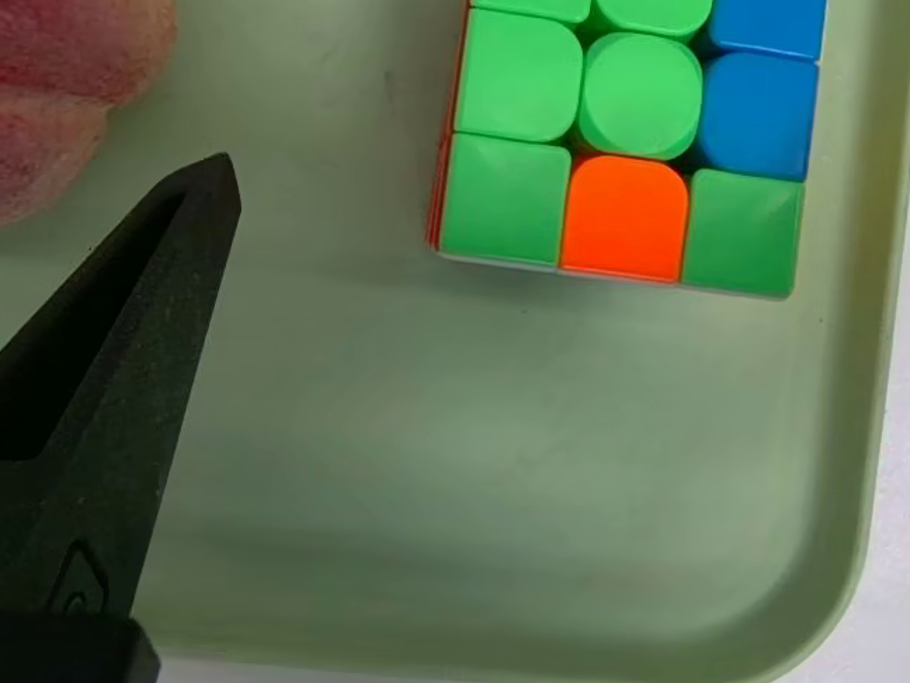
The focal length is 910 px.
> Tell me if the green tray at pixel (524, 474) is up or down from the cube at pixel (742, 207) in this photo.
down
> quick one: does the green tray at pixel (524, 474) move right or left to get to the cube at pixel (742, 207)?
right
> For grasp planning: is the width of the cube at pixel (742, 207) more than 4 centimeters?
no
